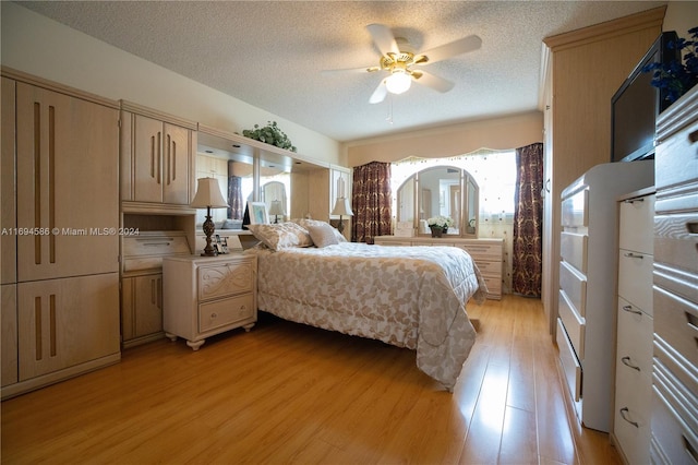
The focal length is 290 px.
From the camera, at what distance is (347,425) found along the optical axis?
143 cm

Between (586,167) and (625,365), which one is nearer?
(625,365)

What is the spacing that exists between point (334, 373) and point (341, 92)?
117 inches

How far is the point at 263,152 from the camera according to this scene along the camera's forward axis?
3.55 metres

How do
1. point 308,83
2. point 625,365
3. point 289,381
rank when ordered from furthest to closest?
1. point 308,83
2. point 289,381
3. point 625,365

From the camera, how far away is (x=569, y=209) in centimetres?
174

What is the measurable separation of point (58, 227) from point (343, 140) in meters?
4.32

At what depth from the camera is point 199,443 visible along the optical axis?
129 centimetres

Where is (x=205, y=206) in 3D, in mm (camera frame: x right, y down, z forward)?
(-1240, -222, 2525)

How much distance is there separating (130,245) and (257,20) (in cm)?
205

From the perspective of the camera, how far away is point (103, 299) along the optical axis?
2.02 meters

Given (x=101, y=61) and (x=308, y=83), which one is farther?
(x=308, y=83)

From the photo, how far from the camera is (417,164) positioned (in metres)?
4.88

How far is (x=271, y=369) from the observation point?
1.98 metres

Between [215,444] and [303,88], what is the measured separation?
10.9 feet

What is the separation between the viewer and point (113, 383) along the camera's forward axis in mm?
1800

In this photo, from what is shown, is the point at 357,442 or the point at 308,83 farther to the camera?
the point at 308,83

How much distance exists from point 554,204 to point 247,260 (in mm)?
2754

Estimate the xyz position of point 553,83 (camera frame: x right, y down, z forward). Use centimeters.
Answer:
(176, -128, 251)

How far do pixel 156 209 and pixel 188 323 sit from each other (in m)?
0.97

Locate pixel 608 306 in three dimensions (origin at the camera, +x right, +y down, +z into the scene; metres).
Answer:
(1.13, 0.32, 1.28)

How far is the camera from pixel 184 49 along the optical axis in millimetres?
2605

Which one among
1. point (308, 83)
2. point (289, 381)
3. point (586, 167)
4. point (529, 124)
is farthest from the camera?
point (529, 124)
